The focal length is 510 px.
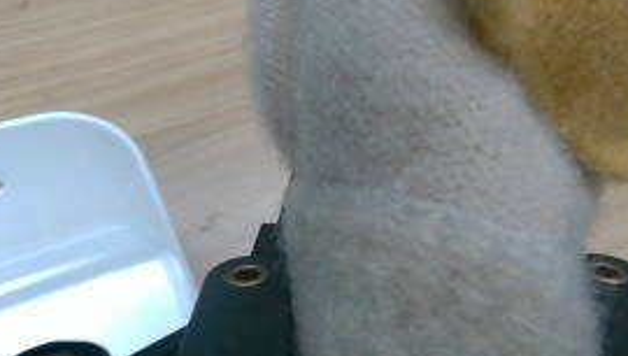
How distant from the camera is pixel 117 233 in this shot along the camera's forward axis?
289 millimetres

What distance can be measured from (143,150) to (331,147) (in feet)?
0.880

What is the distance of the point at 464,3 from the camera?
0.215 feet

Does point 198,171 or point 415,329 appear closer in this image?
point 415,329

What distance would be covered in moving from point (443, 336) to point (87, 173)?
9.06 inches

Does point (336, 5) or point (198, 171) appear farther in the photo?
point (198, 171)

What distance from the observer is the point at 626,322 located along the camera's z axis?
0.066 metres

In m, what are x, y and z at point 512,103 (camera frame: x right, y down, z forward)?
(0.026, -0.010, 0.064)

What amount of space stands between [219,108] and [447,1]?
0.279 m

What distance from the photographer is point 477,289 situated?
2.34 inches

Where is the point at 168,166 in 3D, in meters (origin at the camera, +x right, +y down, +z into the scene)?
(-0.086, -0.006, 0.311)

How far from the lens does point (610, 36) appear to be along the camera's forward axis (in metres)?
0.063

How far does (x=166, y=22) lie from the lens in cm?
36.5

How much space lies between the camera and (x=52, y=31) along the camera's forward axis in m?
0.358

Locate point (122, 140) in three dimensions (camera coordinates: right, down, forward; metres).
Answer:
(-0.081, -0.016, 0.226)

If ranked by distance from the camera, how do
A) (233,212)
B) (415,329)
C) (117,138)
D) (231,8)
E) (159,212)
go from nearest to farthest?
(415,329), (117,138), (159,212), (233,212), (231,8)

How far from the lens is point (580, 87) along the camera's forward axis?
6.6 cm

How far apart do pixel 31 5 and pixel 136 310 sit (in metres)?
0.231

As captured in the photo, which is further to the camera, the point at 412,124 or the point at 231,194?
the point at 231,194

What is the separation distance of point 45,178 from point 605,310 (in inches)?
9.73

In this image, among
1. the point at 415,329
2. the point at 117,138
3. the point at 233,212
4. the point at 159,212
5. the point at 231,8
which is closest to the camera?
the point at 415,329

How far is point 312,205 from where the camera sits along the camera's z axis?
2.81 inches

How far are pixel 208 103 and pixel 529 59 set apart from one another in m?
0.287
